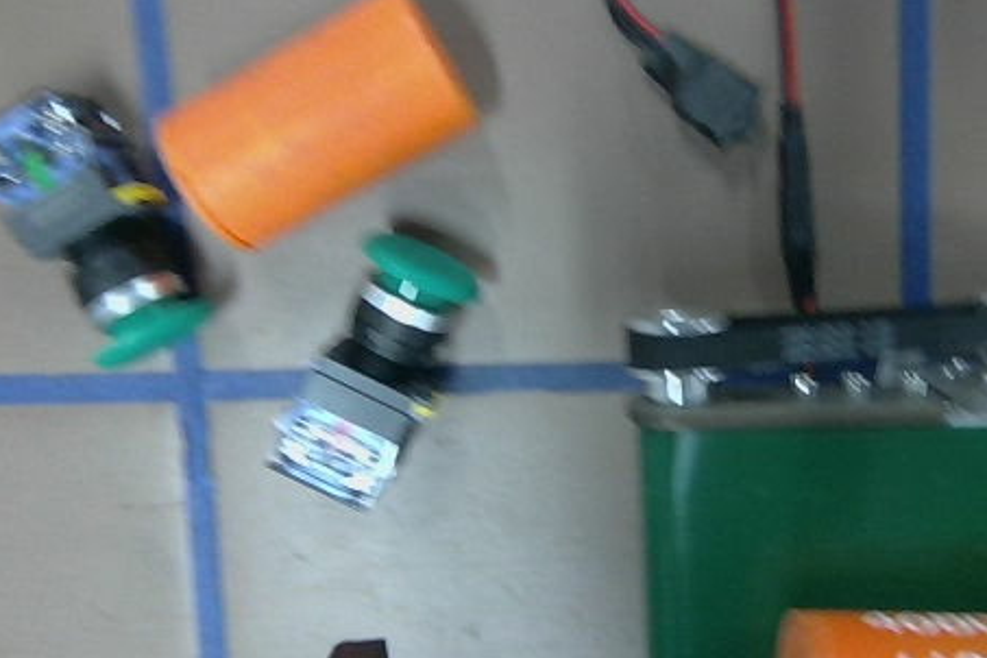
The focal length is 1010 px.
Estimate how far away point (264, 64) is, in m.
0.286
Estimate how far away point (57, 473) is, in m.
0.333
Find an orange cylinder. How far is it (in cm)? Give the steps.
Pixel: (360, 94)
Opposite edges: (181, 195), (443, 48)
Size in pixels = sqrt((443 - 181)^2 + (195 - 48)^2) = 300 px
Physical size: about 8.3 cm
Depth = focal length * physical size / size in pixels = 1010 * 8.3 / 300 = 27.9 cm
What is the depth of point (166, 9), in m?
0.316
